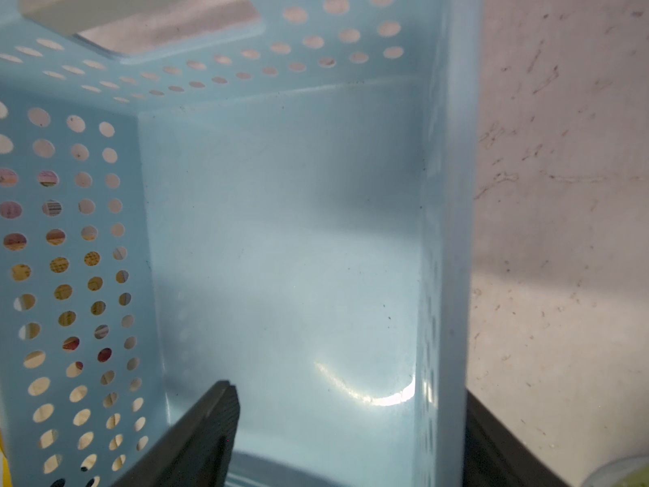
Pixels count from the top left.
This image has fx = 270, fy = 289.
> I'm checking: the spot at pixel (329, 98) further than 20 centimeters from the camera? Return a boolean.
false
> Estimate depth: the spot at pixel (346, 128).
14.1 centimeters
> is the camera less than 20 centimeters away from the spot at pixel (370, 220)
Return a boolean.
true
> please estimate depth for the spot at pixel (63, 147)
15.7 centimeters
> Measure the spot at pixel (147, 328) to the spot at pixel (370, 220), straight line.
18.1 centimeters
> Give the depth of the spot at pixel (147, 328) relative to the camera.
20.7 centimeters
